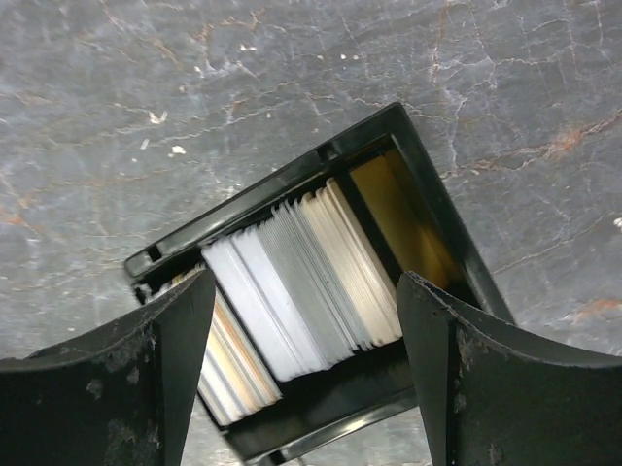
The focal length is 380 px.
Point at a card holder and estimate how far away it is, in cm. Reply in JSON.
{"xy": [367, 186], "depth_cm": 18.9}
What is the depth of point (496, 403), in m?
0.072
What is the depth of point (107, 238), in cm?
26.1
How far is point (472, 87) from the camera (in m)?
0.215
